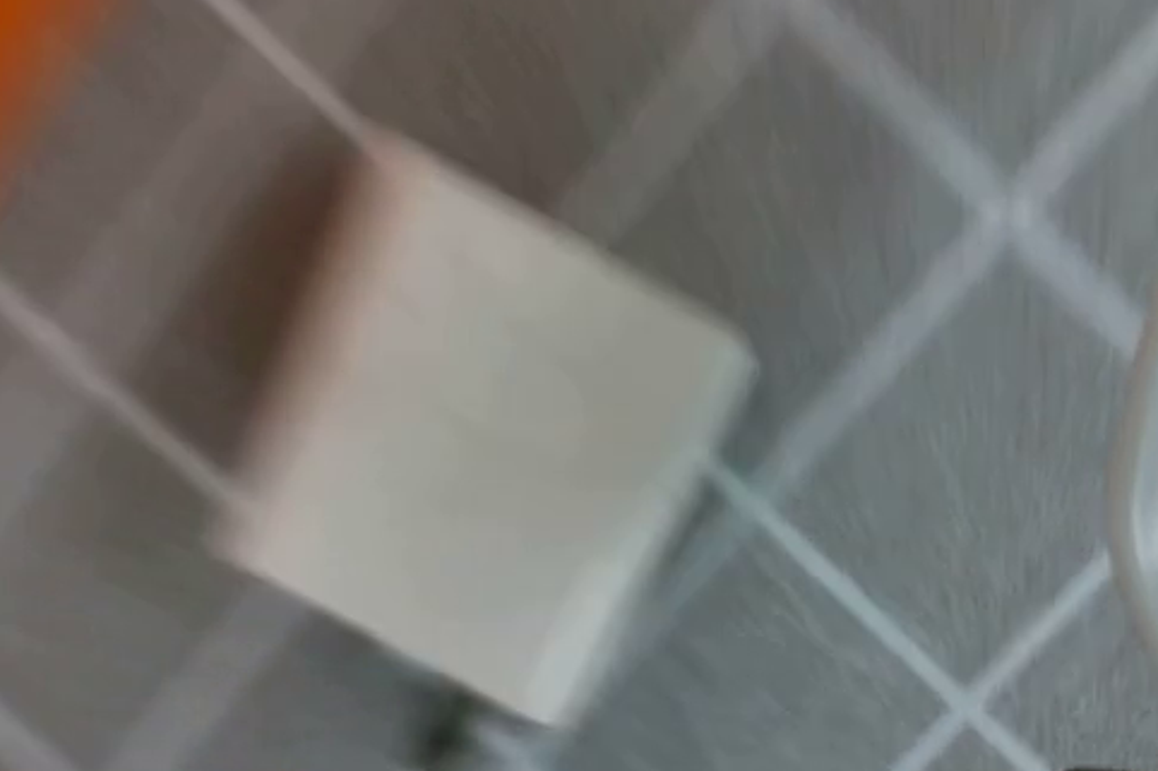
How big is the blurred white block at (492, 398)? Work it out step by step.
Real size ≈ 6.1 cm
Opposite edges: (370, 634), (576, 238)
Apparent size = sqrt((576 - 370)^2 + (634 - 238)^2) = 446 px
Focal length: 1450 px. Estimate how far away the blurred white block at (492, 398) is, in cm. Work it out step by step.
Depth = focal length * real size / apparent size = 1450 * 6.1 / 446 = 19.8 cm
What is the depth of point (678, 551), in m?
0.23
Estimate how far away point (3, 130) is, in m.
0.23
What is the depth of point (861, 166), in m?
0.22
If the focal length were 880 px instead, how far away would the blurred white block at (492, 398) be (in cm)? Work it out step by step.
Depth = focal length * real size / apparent size = 880 * 6.1 / 446 = 12.0 cm
